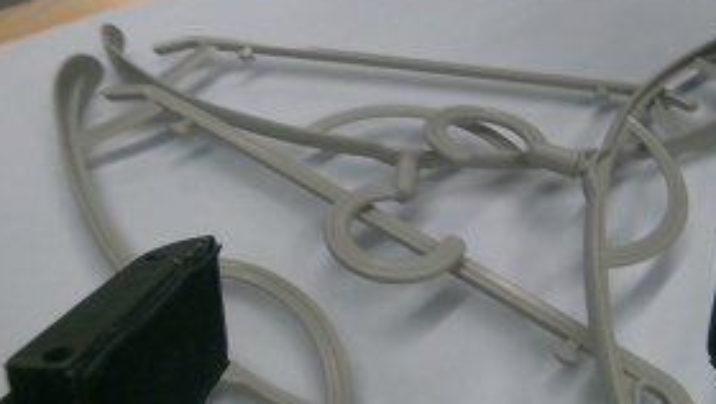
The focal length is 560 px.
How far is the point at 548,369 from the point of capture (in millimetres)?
223

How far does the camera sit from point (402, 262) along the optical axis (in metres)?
0.232

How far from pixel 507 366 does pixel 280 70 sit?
0.249 metres

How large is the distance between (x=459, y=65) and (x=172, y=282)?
0.321 meters

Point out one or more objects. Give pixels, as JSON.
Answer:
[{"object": "curved hanger strand", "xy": [395, 267]}]

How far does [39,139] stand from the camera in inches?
13.10

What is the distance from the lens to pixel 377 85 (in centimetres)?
36.9

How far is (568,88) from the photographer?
1.198ft

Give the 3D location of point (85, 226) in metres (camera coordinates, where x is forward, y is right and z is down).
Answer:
(0.286, -0.133, 0.012)

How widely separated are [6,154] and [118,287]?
0.977 ft

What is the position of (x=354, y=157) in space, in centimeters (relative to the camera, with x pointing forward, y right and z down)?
(31.9, -0.1, -2.5)

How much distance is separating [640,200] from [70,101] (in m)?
0.325

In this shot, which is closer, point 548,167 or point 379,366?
point 379,366

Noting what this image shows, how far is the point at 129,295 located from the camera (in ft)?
0.245

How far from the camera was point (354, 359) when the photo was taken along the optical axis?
0.755ft

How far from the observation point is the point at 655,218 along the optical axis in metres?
0.281

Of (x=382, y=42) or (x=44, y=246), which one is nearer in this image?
(x=44, y=246)

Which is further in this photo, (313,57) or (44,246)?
(313,57)
